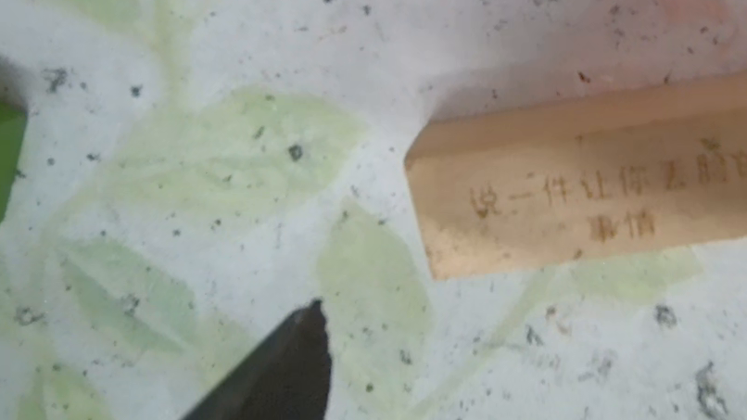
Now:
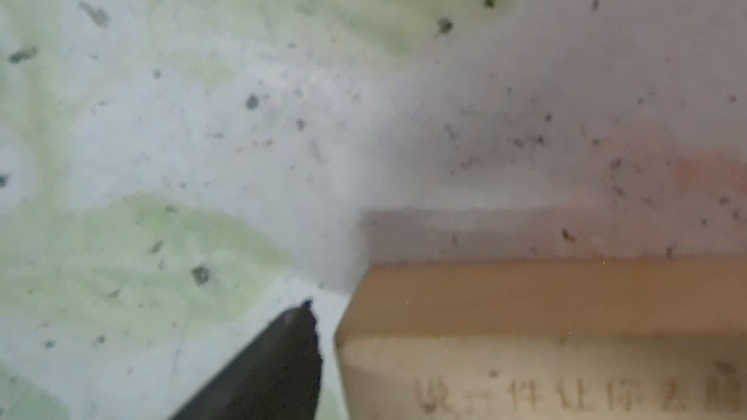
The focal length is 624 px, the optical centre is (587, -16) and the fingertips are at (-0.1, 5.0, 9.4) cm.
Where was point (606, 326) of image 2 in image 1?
[613, 125]
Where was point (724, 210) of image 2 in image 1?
[705, 38]
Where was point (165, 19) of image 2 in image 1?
out of view
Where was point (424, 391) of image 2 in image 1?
[478, 199]
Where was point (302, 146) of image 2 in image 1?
[369, 29]
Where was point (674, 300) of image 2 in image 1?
[670, 103]
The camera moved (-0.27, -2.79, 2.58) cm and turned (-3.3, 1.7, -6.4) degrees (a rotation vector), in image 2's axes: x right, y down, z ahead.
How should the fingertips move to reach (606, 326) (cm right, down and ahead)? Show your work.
In image 1: (613, 125)
Lens distortion: small
Without the rotation = (613, 125) rotated by (3.3, -1.7, 6.4) degrees = (581, 89)
Shift in y = 89 − 326 = -237 px
Pixels from centre = 89 − (-16) = 105 px
Depth = (focal length × move down − pixels from centre × move ahead) / shift = (624 × (-2.79) − 105 × 2.58) / (-237) = (-1740.96 − 270.9) / (-237) = -2011.86 / (-237) = 8.5 cm
Right of the camera ≈ 0.3 cm
Down from the camera ≈ 4.3 cm
Offset = (right, down, depth) − fingertips = (0.3, 4.3, 8.5) − (-0.1, 5.0, 9.4) = (0.4, -0.7, -0.9) cm
Would the fingertips close on that exact spot? maybe
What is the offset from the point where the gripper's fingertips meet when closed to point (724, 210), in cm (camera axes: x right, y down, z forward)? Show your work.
In image 1: (705, 38)
Lens distortion: small
Without the rotation = (705, 38) rotated by (3.3, -1.7, 6.4) degrees = (681, 13)
Shift in y = 13 − 210 = -197 px
Pixels from centre = 13 − (-16) = 29 px
Depth = (focal length × move down − pixels from centre × move ahead) / shift = (624 × (-2.79) − 29 × 2.58) / (-197) = (-1740.96 − 74.82) / (-197) = -1815.78 / (-197) = 9.2 cm
Right of the camera ≈ 2.0 cm
Down from the camera ≈ 3.1 cm
Offset = (right, down, depth) − fingertips = (2.0, 3.1, 9.2) − (-0.1, 5.0, 9.4) = (2.1, -1.9, -0.2) cm
Would the fingertips close on that exact spot? no
